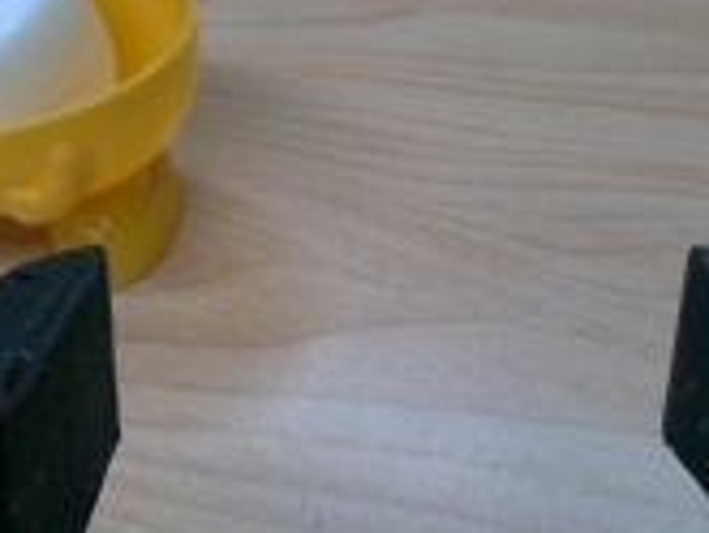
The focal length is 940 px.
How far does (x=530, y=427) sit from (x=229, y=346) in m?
0.067

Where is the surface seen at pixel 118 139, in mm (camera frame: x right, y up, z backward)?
(-48, 26, -187)

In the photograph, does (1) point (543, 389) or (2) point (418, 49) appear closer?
(1) point (543, 389)

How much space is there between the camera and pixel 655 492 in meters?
0.167

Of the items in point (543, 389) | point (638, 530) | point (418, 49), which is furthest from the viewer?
point (418, 49)

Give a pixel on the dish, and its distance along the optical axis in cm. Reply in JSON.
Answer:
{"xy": [40, 169], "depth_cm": 18.5}

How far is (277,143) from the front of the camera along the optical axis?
24.4 cm

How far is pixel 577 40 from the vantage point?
0.248 metres

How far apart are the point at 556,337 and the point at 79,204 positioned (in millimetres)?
110

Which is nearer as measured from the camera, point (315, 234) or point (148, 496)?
point (148, 496)

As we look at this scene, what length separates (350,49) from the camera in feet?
0.868

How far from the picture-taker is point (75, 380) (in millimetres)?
88

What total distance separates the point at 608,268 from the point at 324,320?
6.1 cm

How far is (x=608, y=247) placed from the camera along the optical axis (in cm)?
20.3

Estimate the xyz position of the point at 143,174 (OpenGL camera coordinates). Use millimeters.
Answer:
(-49, 22, -217)

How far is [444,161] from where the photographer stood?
0.749 ft

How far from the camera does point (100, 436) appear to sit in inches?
3.79

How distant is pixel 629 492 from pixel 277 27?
0.172 m
